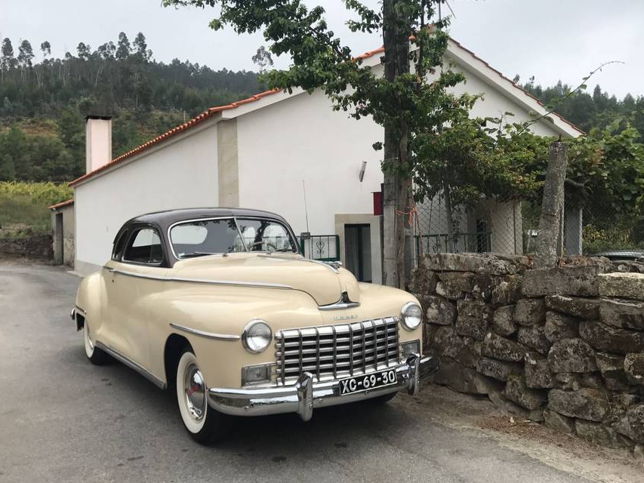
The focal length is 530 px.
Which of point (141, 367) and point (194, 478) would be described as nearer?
point (194, 478)

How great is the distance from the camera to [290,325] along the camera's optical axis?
3724mm

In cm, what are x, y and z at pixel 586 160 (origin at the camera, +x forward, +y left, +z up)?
(757, -377, 116)

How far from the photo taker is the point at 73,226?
22.9 metres

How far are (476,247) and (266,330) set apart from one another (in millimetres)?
6873

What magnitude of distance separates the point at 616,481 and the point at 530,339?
130cm

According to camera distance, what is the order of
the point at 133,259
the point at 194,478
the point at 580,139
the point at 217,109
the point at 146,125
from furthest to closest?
the point at 146,125 → the point at 217,109 → the point at 580,139 → the point at 133,259 → the point at 194,478

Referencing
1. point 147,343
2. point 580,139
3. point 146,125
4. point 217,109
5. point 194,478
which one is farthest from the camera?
point 146,125

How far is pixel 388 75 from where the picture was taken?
5.99 meters

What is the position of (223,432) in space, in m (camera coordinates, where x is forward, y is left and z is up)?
(3.94, 0.73, -1.41)

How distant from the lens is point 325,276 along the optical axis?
161 inches

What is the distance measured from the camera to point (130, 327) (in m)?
5.16

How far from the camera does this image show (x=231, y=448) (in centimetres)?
395

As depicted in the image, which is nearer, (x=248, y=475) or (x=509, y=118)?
(x=248, y=475)

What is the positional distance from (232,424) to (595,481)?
252 centimetres

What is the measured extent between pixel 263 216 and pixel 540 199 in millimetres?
4894

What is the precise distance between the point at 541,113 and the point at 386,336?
10740 millimetres

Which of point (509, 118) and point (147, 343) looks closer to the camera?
point (147, 343)

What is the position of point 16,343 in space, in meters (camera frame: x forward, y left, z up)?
(7.89, 4.49, -1.50)

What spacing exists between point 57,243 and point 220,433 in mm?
24940

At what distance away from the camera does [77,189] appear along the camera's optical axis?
2085cm

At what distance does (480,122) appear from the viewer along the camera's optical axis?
27.3ft

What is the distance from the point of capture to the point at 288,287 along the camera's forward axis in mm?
4039
